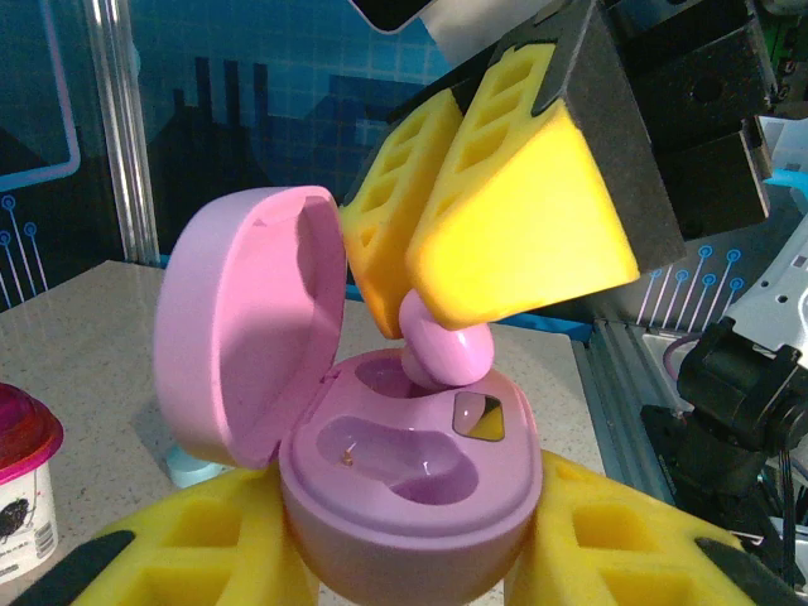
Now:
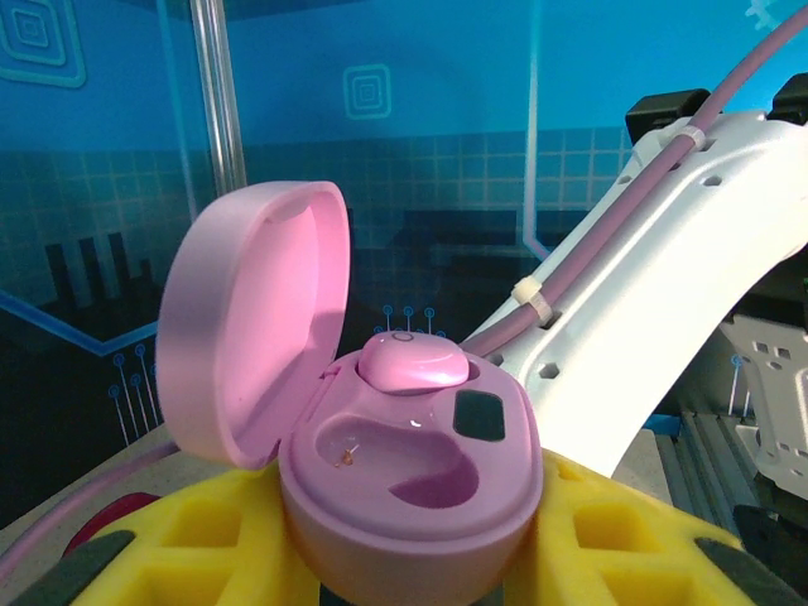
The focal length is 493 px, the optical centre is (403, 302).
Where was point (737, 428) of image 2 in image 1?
[644, 337]
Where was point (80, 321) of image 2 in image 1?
out of view
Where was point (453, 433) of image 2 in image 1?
moved
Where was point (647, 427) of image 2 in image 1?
[562, 332]
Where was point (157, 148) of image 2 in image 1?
out of view
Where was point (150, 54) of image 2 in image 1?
out of view
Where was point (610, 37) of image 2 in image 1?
out of view
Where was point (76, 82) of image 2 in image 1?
out of view
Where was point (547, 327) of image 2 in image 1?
moved
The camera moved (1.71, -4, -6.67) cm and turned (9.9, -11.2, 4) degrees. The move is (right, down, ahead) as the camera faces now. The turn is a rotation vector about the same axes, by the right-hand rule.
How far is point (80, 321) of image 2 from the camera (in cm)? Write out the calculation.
Same point in image 1: out of view, so can't triangulate
Estimated depth ≈ 62.1 cm
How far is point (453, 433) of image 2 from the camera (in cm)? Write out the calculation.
Same point in image 1: it moved, so can't triangulate
Estimated depth ≈ 7.3 cm
